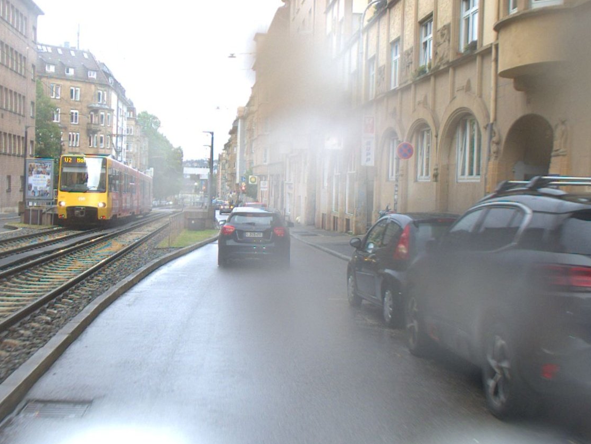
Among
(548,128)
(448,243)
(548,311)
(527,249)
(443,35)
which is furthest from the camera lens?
(443,35)

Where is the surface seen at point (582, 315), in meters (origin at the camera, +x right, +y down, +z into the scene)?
(1.92, 0.59, 5.94)

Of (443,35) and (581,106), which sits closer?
(581,106)

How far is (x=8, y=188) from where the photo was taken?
69.6m

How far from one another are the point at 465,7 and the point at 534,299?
19285 mm

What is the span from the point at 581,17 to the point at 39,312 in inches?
440

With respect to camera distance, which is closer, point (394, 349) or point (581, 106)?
point (394, 349)

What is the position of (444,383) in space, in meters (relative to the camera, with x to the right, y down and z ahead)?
(1.34, 1.39, 7.93)

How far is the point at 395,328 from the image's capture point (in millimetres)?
11089

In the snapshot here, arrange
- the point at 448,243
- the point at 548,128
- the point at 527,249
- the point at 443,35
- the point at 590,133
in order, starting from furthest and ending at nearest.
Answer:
the point at 443,35
the point at 548,128
the point at 590,133
the point at 448,243
the point at 527,249

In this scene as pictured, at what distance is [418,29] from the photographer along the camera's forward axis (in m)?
28.6

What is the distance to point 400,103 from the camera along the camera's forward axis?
1209 inches

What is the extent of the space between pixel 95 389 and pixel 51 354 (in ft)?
3.79

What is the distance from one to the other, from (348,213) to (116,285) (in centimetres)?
2769

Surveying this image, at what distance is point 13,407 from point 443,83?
21.0m

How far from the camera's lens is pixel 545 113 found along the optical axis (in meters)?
18.6

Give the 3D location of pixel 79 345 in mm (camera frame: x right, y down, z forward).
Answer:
(-2316, 1269, 9108)

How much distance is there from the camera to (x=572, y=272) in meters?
6.07

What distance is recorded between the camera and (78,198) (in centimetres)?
4162

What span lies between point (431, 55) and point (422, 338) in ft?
65.5

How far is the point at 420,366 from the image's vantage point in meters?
8.64

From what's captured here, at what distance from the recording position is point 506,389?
5988 mm

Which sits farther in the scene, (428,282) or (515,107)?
(515,107)
